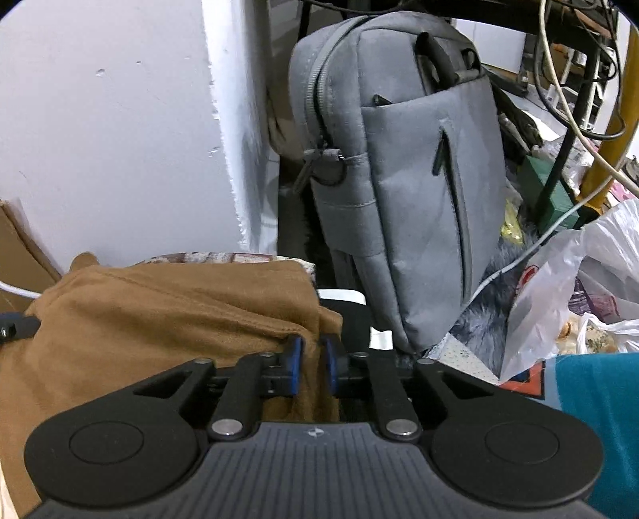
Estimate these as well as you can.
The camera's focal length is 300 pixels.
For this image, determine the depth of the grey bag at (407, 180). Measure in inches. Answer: 7.4 inches
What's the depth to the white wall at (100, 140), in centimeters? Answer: 13.6 centimeters
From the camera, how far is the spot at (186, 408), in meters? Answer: 0.063 meters
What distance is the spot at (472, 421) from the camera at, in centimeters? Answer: 5.5 centimeters
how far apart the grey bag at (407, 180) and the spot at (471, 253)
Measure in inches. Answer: 4.7 inches
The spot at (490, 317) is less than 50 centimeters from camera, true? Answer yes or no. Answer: yes
